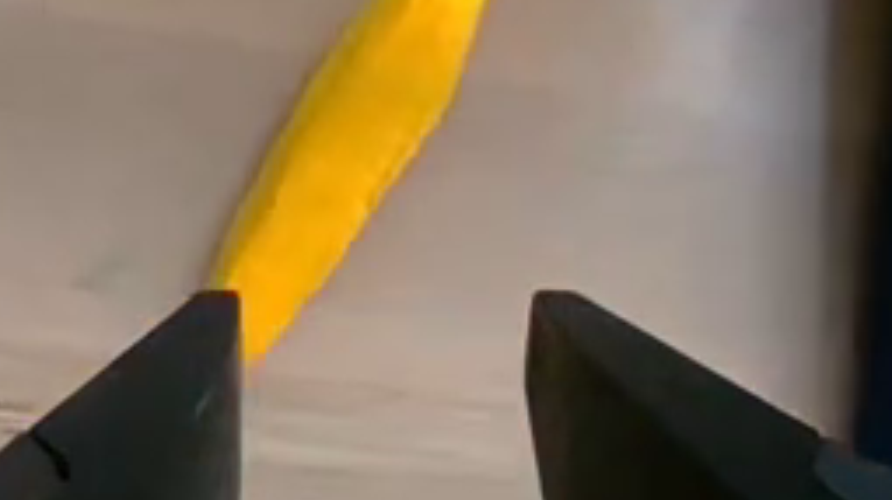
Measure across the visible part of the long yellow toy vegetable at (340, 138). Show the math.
Actual span ≈ 1.5 cm
Edge pixels: (298, 108), (394, 177)
Apparent span = √((394 - 298)² + (177 - 108)²) = 118 px
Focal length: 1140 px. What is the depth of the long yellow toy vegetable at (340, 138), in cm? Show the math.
Depth = focal length × actual span / apparent span = 1140 × 1.5 / 118 = 14.5 cm
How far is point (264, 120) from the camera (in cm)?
14.7
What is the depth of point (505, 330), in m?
0.159
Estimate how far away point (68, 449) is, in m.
0.072
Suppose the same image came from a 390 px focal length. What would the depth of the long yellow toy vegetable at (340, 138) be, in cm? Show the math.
Depth = focal length × actual span / apparent span = 390 × 1.5 / 118 = 5.0 cm
